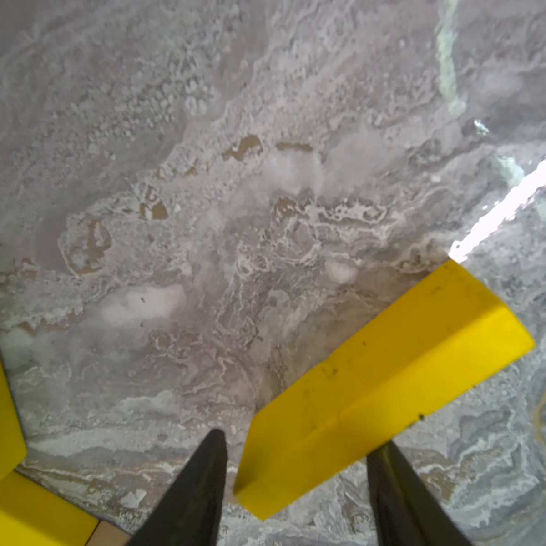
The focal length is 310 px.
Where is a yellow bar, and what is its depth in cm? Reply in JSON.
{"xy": [383, 378], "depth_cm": 7.6}
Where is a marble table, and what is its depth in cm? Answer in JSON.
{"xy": [242, 165], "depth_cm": 9.0}
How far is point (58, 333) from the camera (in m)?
0.116
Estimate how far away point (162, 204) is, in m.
0.096
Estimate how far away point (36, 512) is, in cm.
13.6
